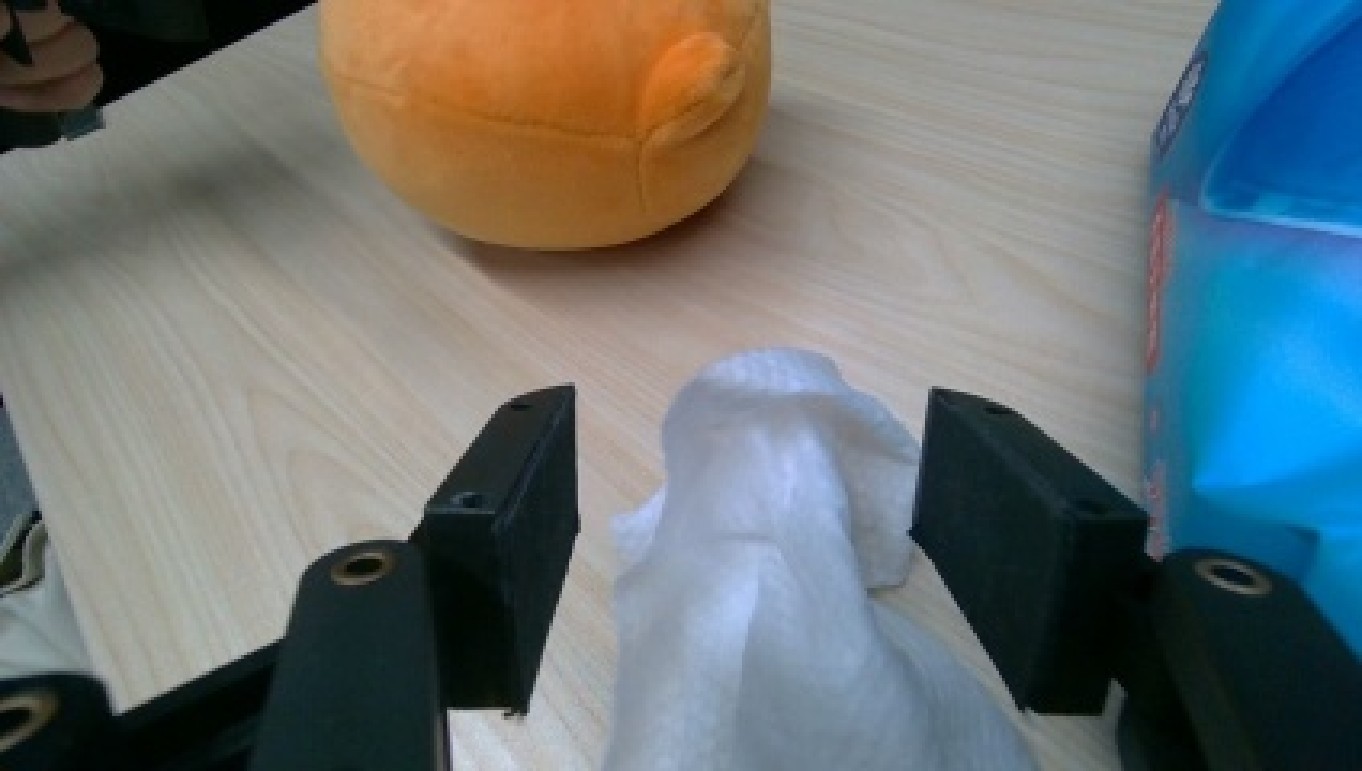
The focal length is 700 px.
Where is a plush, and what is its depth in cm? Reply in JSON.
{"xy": [550, 120], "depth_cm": 18.9}
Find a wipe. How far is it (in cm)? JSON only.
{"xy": [769, 682], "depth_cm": 11.6}
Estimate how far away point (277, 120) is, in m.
0.385
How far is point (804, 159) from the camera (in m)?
0.262
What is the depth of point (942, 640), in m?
0.142
